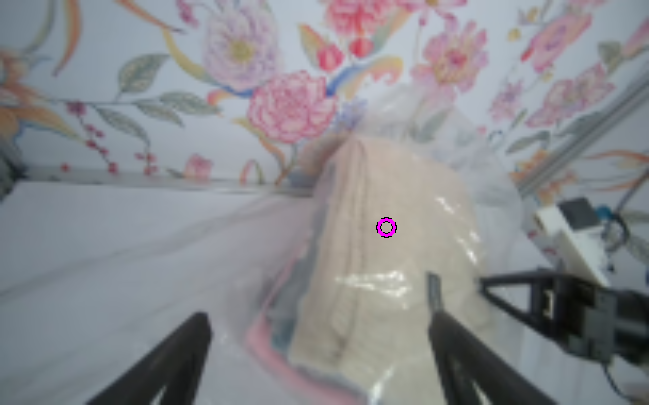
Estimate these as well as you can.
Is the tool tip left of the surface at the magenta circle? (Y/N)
Y

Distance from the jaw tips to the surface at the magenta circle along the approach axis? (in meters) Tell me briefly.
0.144m from the fingertips.

